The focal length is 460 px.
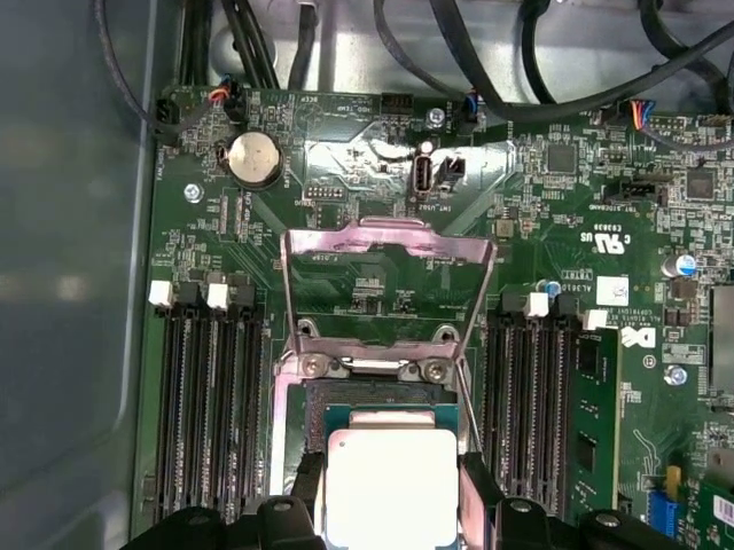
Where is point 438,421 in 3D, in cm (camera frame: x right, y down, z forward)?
(2.5, 4.8, 15.5)

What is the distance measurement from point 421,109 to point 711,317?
146 millimetres

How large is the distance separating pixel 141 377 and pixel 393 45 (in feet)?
0.488

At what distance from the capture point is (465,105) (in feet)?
0.548

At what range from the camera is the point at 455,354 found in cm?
17.7

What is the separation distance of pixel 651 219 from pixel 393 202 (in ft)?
0.348

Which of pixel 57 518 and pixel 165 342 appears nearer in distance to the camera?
pixel 57 518

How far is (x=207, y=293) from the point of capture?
176 millimetres

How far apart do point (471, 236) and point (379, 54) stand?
9.1cm

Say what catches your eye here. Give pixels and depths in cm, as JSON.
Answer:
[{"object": "round coin battery", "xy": [255, 156], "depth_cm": 17.6}, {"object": "green board", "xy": [551, 230], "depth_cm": 18.3}, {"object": "open socket", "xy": [314, 418], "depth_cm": 17.3}]

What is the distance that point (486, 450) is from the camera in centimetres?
17.5

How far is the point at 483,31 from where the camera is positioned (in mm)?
200

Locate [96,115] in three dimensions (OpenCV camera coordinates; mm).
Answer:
(-86, -53, 144)

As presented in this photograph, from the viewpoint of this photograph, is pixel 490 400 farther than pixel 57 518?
Yes

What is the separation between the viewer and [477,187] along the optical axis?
183 mm

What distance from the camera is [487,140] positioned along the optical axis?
184 millimetres

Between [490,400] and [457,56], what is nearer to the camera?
[457,56]

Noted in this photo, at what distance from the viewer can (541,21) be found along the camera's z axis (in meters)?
0.201
